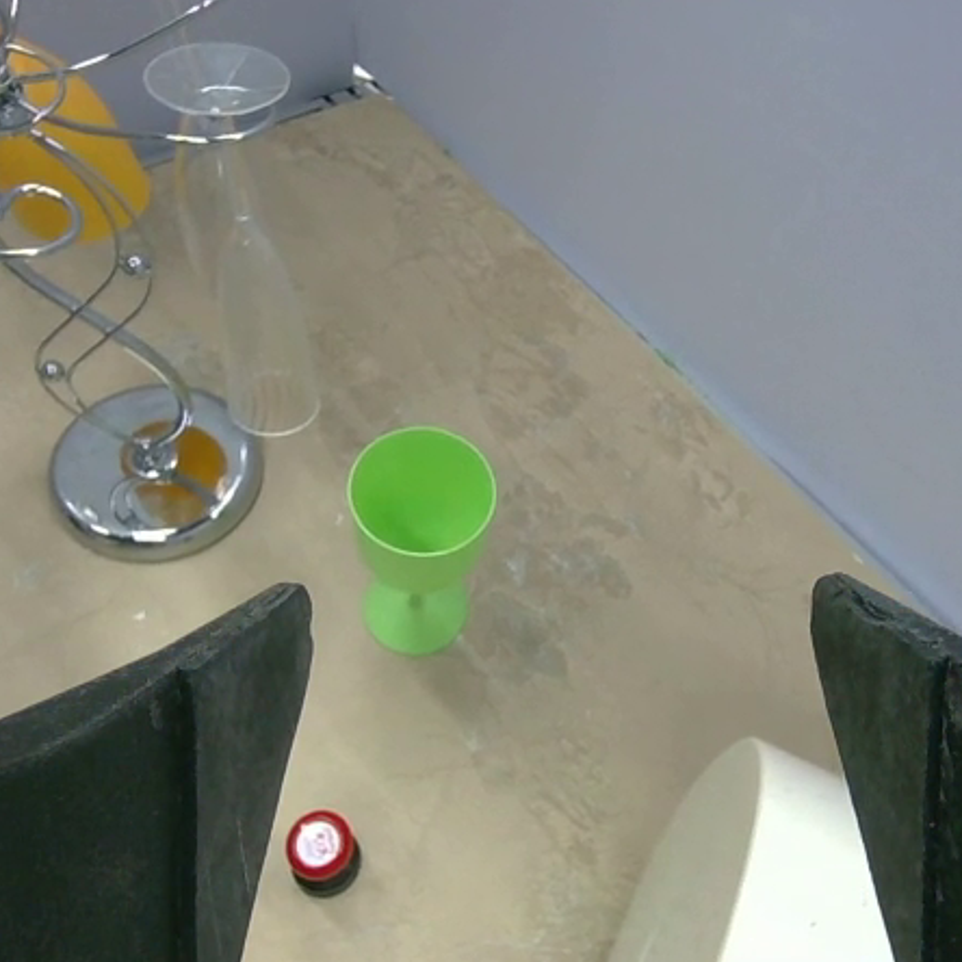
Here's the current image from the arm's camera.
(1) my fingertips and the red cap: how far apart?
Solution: 38 centimeters
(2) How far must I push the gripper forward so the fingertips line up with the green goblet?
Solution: 26 centimeters
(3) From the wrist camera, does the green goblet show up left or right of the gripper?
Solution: left
